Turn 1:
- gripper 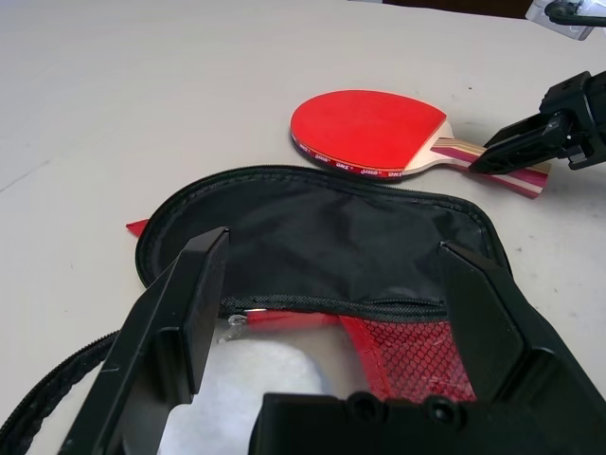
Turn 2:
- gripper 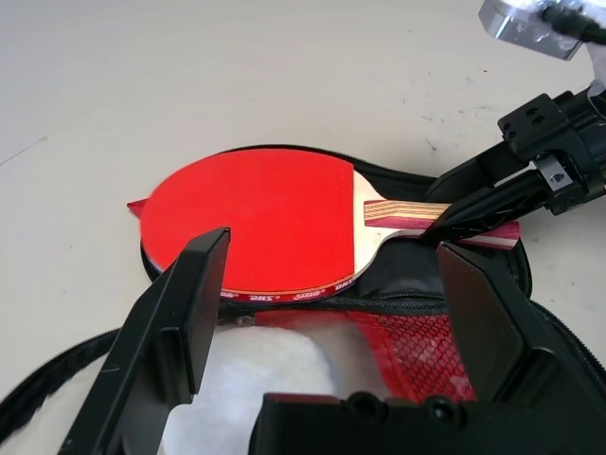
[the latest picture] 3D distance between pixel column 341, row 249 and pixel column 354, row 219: 2.8 cm
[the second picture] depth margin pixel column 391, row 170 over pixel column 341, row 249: 7.3 cm
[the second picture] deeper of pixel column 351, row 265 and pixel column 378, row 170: pixel column 378, row 170
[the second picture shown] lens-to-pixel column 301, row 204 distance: 26.4 cm
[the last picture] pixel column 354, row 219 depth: 25.5 cm
